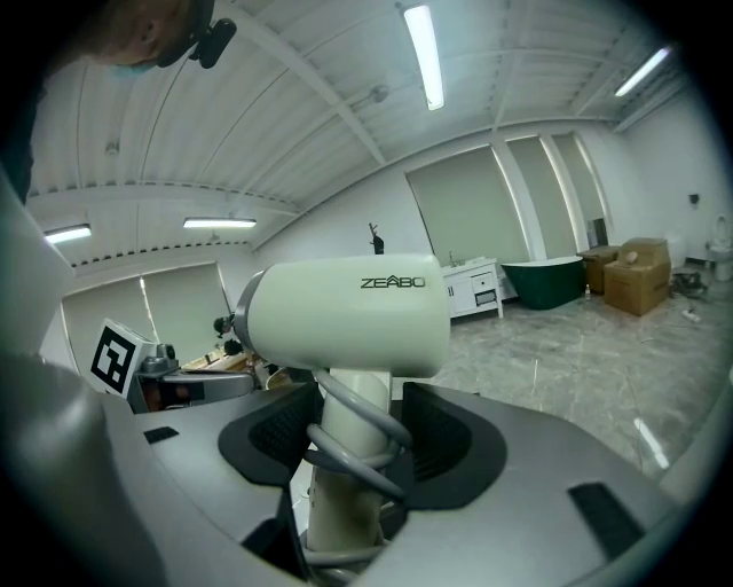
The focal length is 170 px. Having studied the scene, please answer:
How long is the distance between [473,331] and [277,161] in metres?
3.222

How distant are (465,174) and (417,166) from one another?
0.768m

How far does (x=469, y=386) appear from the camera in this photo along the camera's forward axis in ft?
3.693

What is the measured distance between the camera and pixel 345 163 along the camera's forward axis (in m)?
2.262

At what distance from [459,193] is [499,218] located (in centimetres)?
72.4

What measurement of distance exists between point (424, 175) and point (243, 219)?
2905 mm

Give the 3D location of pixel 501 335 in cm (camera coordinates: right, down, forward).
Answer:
(147.3, 40.9, 154.9)

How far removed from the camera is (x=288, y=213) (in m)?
2.818

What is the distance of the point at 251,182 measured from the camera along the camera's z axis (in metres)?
1.793

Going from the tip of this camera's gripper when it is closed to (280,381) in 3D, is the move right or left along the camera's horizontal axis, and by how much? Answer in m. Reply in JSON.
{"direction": "left", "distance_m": 0.709}

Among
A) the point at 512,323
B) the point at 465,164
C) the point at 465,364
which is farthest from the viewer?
the point at 465,164

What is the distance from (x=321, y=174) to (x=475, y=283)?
276.4 cm

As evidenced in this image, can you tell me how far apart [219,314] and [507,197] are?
221.67 inches

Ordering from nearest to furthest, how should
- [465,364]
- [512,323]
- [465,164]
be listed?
[465,364] → [512,323] → [465,164]

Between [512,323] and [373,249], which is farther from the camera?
[373,249]

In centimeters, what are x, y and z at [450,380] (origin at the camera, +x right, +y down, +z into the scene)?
(73.2, 69.9, 128.8)

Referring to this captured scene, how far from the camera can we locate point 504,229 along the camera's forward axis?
6.878 feet

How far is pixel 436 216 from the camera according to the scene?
2435mm

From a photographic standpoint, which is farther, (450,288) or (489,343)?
(450,288)

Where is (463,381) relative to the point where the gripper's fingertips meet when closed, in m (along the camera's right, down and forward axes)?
(0.815, 0.630, 1.105)

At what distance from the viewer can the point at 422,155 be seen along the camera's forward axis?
223.9 centimetres

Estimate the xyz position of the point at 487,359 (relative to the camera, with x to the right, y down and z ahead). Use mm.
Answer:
(1117, 563, 1321)

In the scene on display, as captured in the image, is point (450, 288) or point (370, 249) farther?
point (370, 249)

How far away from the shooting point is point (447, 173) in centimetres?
221.2

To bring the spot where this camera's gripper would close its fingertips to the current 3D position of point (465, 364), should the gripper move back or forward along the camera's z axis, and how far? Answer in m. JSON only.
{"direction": "forward", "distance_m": 1.290}

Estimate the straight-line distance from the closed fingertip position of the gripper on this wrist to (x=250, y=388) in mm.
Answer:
154

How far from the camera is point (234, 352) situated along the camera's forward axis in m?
2.839
